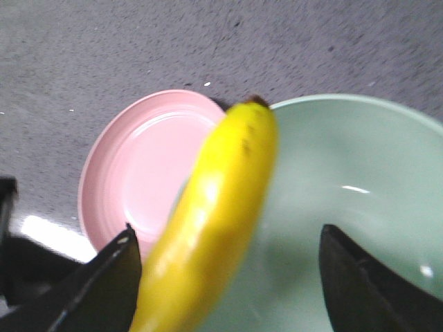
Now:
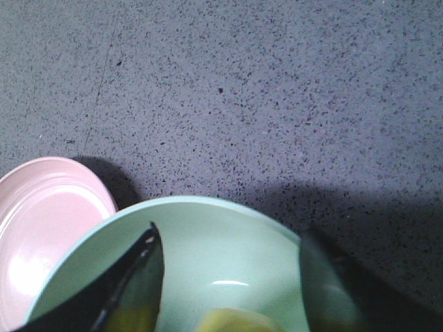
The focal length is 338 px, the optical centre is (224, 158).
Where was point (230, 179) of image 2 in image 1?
hidden
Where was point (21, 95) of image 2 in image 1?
[145, 46]
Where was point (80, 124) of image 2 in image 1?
[197, 71]
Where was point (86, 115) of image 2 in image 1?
[203, 64]
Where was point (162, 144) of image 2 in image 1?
[272, 89]
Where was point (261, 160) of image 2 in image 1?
hidden
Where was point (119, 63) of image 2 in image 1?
[237, 25]
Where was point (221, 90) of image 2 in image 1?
[331, 48]
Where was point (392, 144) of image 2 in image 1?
out of view
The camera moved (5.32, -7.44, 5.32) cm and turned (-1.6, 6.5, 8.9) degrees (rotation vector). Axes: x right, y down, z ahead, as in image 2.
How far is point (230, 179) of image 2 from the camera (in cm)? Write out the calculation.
Same point in image 1: hidden, so can't triangulate
Depth by eye ≈ 27.0 cm
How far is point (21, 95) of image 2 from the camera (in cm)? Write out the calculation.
Same point in image 1: (145, 46)
Lens distortion: small
With the camera's turn undone = (145, 46) rotated by (1.6, -6.5, -8.9) degrees = (84, 48)
Disparity in x = 84 - 21 = 63 px
Pixels from centre = 84 - 224 = -140 px
Depth = (focal length × move right - pixels from centre × move ahead) / disparity = (338 × 5.32 - (-140) × 5.32) / 63 = (1798.16 - (-744.8)) / 63 = 2542.96 / 63 = 40.4 cm
